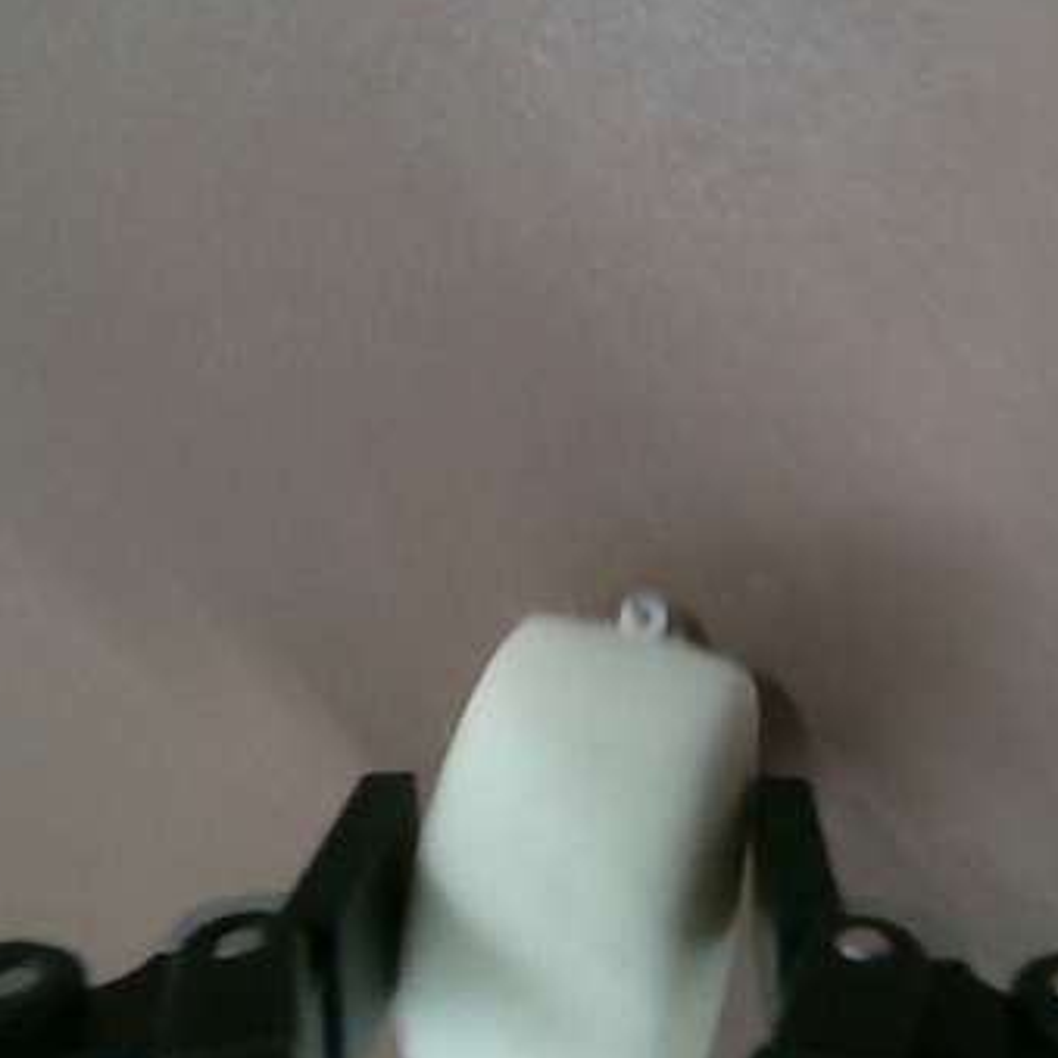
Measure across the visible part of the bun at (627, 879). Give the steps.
Physical size ≈ 3.9 cm
Opposite edges: (422, 820), (743, 913)
Size in the image = √((743 − 422)² + (913 − 820)²) = 334 px
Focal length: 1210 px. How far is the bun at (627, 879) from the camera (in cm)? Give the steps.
Distance from the camera = focal length × physical size / size in the image = 1210 × 3.9 / 334 = 14.1 cm
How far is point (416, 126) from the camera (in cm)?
16.3
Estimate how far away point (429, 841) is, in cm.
13.7
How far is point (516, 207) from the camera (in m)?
0.160
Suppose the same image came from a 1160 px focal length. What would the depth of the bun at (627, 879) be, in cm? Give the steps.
Distance from the camera = focal length × physical size / size in the image = 1160 × 3.9 / 334 = 13.5 cm
